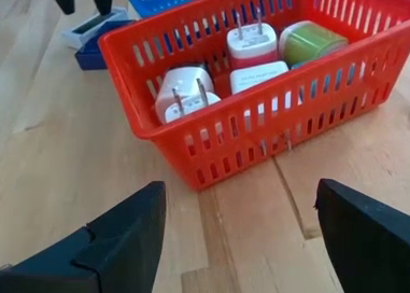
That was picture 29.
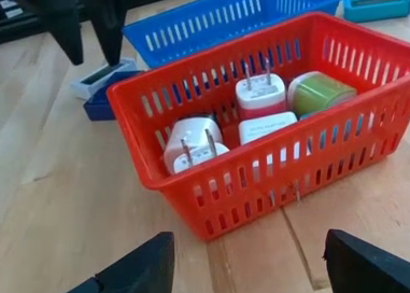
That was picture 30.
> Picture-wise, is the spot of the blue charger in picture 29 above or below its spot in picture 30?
above
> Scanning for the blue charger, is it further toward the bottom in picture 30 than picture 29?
yes
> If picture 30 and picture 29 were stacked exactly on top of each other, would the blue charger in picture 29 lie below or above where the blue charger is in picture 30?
above
